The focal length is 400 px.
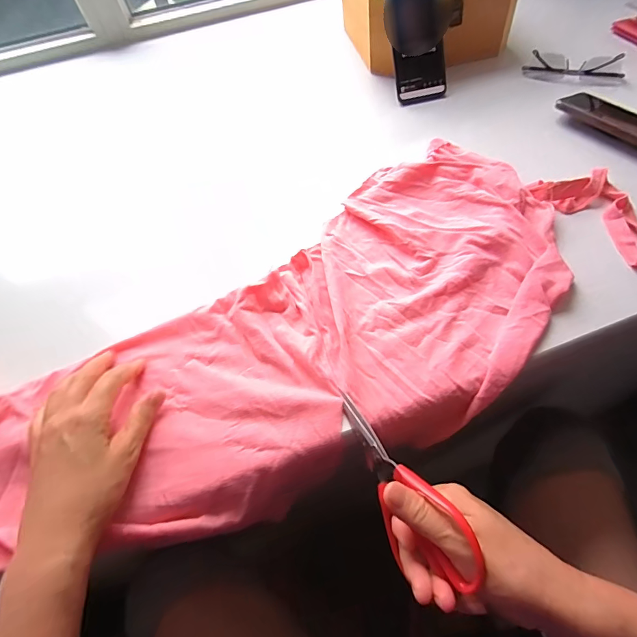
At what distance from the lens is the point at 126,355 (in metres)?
0.399

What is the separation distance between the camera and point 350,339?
1.235 ft

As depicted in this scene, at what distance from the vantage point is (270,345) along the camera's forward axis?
0.376 metres

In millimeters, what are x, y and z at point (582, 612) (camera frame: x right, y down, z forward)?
(154, 170, 229)

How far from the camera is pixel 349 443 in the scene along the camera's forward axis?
1.097 ft

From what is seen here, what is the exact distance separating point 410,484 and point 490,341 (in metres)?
0.154

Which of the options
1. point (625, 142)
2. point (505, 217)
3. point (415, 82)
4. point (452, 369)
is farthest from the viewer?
point (415, 82)

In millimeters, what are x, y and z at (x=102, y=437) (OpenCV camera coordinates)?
(-159, 87, 308)

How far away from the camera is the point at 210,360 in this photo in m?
0.383

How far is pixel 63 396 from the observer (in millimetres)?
344

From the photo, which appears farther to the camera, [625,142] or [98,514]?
[625,142]

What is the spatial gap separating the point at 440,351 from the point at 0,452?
0.382 meters

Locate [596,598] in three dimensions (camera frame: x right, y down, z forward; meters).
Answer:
(0.165, 0.166, 0.233)

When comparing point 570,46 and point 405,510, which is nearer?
point 405,510

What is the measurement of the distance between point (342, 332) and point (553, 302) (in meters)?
0.201

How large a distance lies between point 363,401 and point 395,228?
19.2cm

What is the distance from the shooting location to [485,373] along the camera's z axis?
1.112ft

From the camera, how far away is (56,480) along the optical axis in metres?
0.290

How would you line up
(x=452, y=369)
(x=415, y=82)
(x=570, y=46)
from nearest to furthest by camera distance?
(x=452, y=369) < (x=415, y=82) < (x=570, y=46)

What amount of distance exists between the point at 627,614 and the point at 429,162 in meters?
0.441

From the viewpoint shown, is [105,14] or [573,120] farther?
[105,14]

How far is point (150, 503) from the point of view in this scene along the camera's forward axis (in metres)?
0.322

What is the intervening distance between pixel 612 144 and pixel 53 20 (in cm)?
172.5
